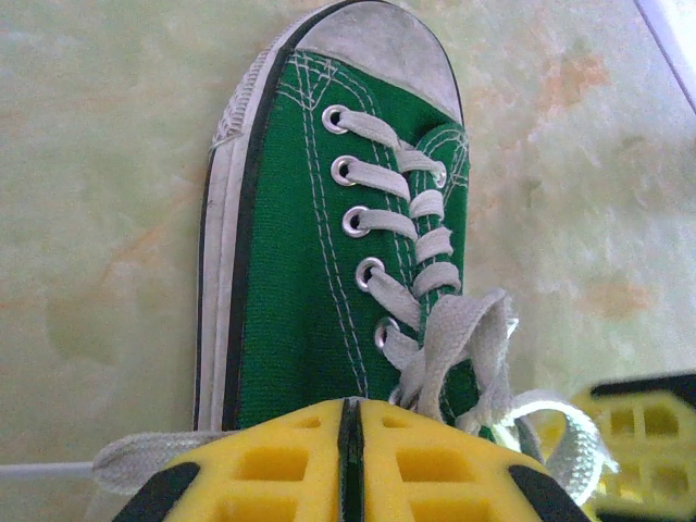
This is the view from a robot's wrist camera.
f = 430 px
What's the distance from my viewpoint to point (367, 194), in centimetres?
12.6 centimetres.
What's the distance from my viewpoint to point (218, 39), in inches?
6.2 inches.
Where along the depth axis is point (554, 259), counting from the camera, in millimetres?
238 millimetres.
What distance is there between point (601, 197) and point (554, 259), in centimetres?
9.6 centimetres.
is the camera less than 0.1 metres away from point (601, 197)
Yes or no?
No.
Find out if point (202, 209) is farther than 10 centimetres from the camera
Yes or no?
Yes.
